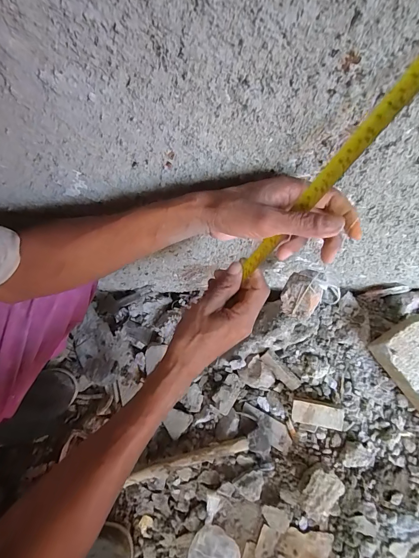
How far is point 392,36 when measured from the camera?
192mm

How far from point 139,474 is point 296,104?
619 millimetres

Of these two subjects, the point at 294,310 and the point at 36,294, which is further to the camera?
the point at 294,310

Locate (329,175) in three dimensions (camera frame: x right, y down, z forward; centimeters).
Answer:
(9.9, -8.8, 26.2)

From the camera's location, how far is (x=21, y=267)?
338mm

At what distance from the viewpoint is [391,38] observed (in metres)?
0.194

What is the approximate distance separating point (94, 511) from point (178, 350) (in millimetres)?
146

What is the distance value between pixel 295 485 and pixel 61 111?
64.9cm

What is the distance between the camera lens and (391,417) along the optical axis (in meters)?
0.605

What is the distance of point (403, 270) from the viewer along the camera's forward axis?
22.23 inches

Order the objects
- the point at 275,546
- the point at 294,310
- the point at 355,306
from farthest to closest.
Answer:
the point at 355,306 > the point at 275,546 > the point at 294,310

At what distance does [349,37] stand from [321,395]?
56.5 centimetres

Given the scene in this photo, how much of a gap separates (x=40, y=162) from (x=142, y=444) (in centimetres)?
29.7

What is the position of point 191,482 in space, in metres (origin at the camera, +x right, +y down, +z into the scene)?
(-0.035, 0.357, 0.601)

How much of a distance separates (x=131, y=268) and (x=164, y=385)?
1.096 ft

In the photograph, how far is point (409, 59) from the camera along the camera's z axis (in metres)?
0.205

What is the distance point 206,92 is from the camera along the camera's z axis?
236 mm

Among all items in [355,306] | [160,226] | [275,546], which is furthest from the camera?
[355,306]

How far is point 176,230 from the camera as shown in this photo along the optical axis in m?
0.324

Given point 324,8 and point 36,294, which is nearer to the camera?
point 324,8

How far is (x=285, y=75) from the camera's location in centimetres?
22.3

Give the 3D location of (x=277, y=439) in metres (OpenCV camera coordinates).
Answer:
(0.122, 0.288, 0.609)
